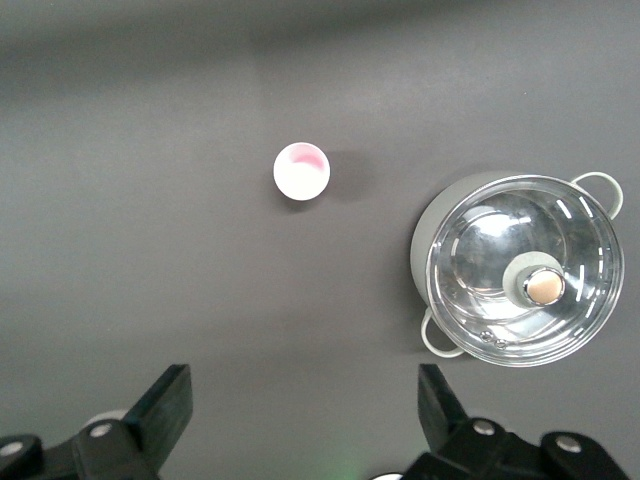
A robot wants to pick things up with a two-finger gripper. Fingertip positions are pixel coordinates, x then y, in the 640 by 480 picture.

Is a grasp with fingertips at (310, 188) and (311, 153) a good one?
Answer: No

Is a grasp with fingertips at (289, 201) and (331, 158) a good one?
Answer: Yes

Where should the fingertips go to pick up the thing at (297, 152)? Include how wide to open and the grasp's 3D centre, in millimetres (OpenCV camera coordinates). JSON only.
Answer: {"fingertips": [[300, 201], [304, 140]], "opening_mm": 90, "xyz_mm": [-30, -105, 581]}

